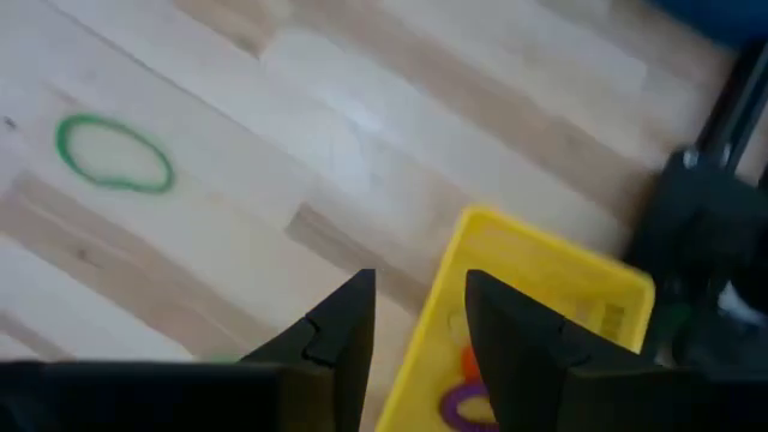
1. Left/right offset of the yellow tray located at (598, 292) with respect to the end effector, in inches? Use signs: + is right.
+4.7
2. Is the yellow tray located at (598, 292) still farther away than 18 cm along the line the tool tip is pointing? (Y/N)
N
